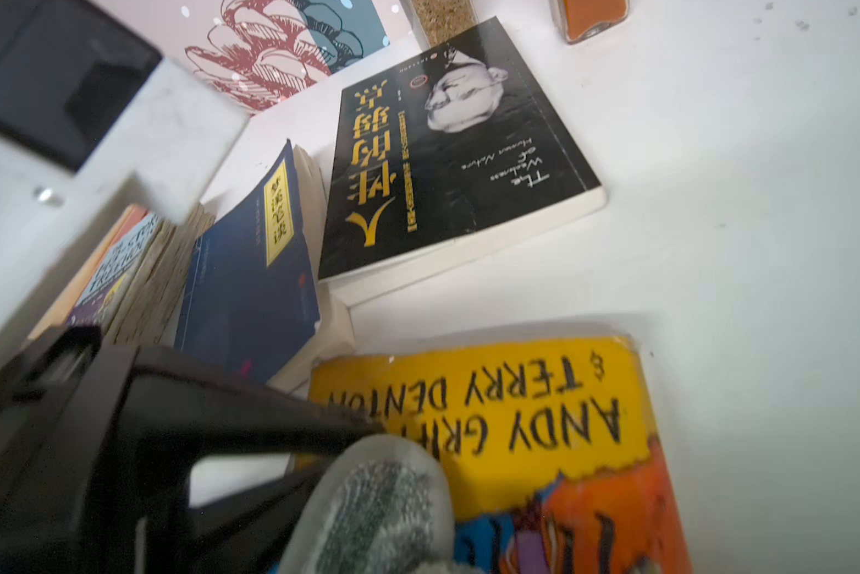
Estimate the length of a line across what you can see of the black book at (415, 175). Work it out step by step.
Actual size ~ 14.1 cm
Opposite edges: (328, 218), (554, 109)
Size in the image = sqrt((554 - 328)**2 + (218 - 109)**2) = 251 px
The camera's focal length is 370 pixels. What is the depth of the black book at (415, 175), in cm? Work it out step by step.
Distance = focal length * actual size / size in the image = 370 * 14.1 / 251 = 20.8 cm
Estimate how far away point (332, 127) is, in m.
0.399
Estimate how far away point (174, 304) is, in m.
0.270
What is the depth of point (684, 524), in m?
0.103
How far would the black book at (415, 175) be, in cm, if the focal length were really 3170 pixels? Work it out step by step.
Distance = focal length * actual size / size in the image = 3170 * 14.1 / 251 = 178.1 cm
